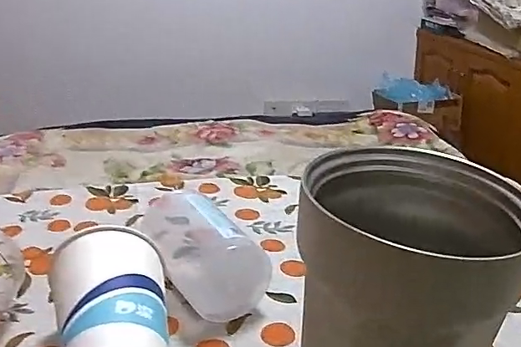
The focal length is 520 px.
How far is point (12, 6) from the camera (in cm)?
186.9
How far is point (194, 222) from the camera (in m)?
0.315
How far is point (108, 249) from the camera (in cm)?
26.7
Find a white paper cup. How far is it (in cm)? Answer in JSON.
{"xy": [106, 280], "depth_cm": 25.0}
